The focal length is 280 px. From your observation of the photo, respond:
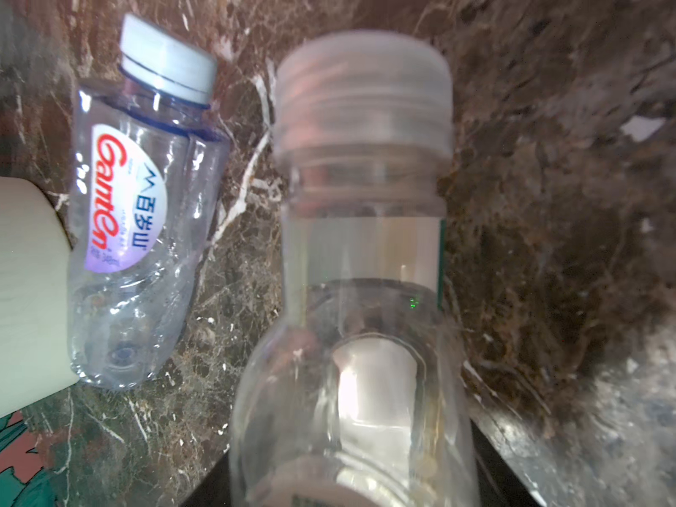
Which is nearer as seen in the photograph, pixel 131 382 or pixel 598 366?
pixel 598 366

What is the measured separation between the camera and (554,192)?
0.081 meters

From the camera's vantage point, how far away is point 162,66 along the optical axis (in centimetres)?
11.4

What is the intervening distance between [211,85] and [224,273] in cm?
9.1

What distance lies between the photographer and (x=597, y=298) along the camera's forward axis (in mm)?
78

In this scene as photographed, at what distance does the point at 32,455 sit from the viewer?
55.2 cm

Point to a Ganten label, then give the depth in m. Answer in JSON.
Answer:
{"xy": [140, 219], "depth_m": 0.126}

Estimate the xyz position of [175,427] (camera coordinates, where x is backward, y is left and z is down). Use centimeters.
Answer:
(-23.4, 12.9, 13.1)

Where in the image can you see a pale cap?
(364, 97)

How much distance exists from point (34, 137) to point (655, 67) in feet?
1.450

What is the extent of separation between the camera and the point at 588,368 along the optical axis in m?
0.081

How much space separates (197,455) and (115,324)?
12.9 centimetres

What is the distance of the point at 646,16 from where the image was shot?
0.218ft

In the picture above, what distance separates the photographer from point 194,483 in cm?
23.1

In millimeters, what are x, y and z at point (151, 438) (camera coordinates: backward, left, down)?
(-263, 165, 155)

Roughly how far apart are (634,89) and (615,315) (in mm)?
57

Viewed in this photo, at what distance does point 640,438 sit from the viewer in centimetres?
7.6

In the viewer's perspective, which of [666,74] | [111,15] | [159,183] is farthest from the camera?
[111,15]

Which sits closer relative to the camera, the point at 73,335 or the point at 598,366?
the point at 598,366
